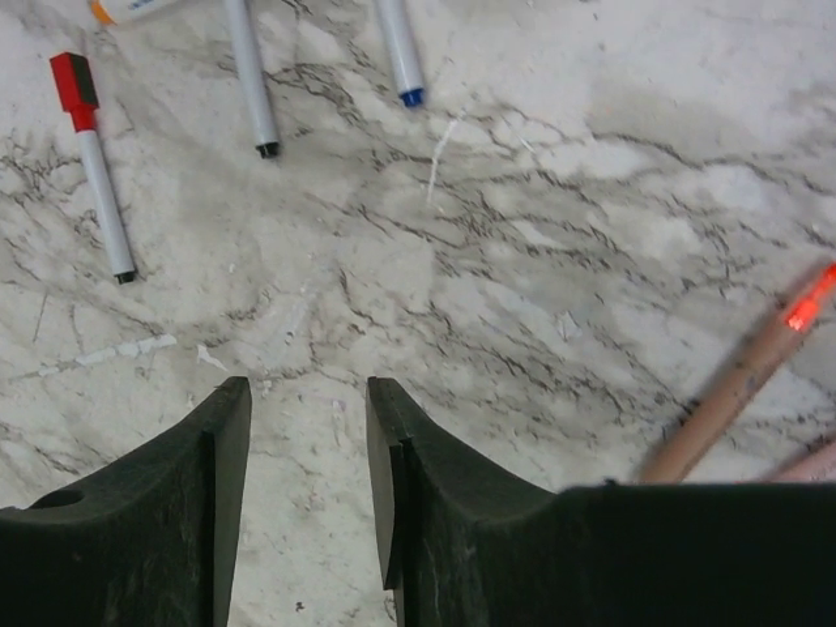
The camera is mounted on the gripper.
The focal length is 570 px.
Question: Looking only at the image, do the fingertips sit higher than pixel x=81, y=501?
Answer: yes

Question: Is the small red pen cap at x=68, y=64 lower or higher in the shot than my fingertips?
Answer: higher

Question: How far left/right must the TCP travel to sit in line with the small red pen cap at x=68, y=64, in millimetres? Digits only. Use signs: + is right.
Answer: -109

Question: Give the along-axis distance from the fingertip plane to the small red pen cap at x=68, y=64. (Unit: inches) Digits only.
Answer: 6.5

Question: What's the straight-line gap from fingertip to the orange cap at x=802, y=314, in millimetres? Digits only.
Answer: 168

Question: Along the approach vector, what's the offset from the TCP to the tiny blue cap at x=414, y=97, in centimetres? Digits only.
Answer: 11.7

